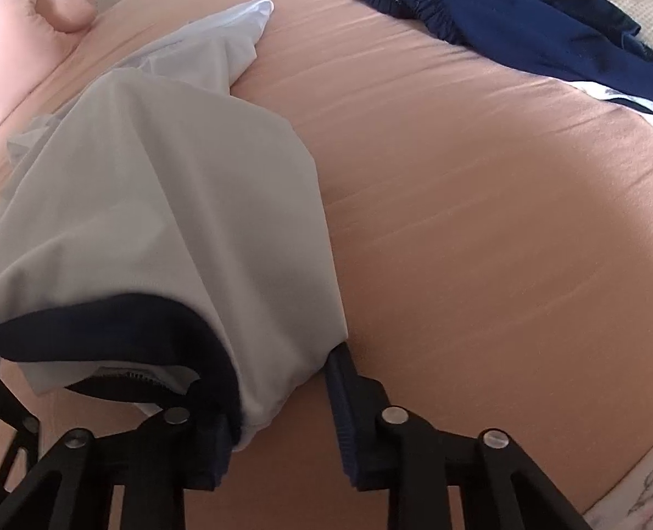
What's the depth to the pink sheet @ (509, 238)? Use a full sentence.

The distance between the lens and the pink sheet @ (509, 238) is 4.9 inches.

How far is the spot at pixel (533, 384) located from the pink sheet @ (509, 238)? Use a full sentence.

The spot at pixel (533, 384) and the pink sheet @ (509, 238) are 2.3 inches apart.

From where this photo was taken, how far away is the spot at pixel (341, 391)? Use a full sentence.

Seen from the camera, the spot at pixel (341, 391) lies at a depth of 3.5 inches.

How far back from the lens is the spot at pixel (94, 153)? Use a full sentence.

The spot at pixel (94, 153) appears at a camera distance of 3.2 inches.

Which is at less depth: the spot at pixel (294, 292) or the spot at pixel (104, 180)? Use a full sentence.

Of the spot at pixel (294, 292) and the spot at pixel (104, 180), the lower depth value goes to the spot at pixel (104, 180).

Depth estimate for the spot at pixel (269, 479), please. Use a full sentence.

The depth at the spot at pixel (269, 479) is 4.1 inches.

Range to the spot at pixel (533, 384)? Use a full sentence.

The camera is separated from the spot at pixel (533, 384) by 3.9 inches.

